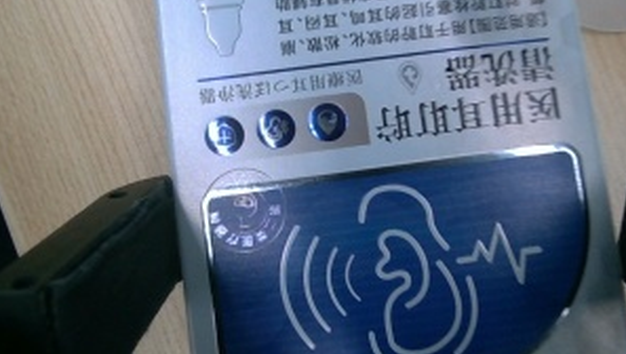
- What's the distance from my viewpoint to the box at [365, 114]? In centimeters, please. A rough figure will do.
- About 9 centimeters
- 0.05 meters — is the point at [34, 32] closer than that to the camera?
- No
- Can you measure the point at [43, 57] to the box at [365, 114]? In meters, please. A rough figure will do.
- About 0.10 meters
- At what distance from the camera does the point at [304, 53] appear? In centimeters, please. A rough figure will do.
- About 9 centimeters
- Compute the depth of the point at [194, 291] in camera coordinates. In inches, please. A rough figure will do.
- About 3 inches
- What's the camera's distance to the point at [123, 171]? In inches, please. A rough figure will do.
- About 5 inches
